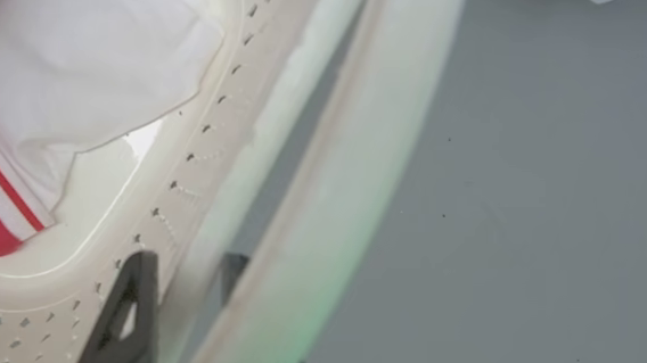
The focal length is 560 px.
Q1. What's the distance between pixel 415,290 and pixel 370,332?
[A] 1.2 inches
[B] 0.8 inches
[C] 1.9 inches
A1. C

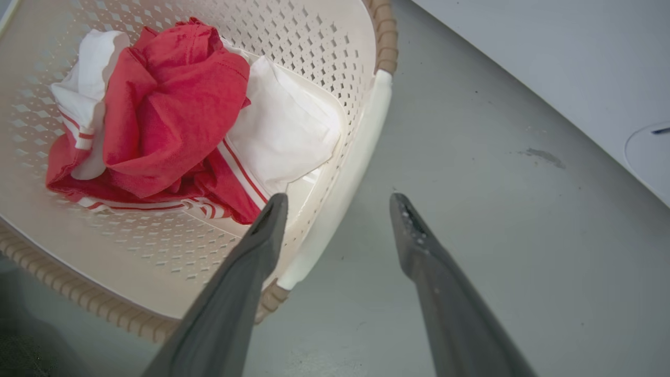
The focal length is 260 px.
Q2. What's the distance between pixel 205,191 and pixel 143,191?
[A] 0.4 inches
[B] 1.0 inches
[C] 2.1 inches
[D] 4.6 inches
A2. C

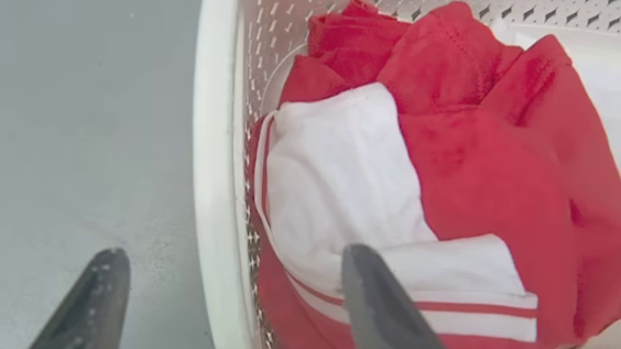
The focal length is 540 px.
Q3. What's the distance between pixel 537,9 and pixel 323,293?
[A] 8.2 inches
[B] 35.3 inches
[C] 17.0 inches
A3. A

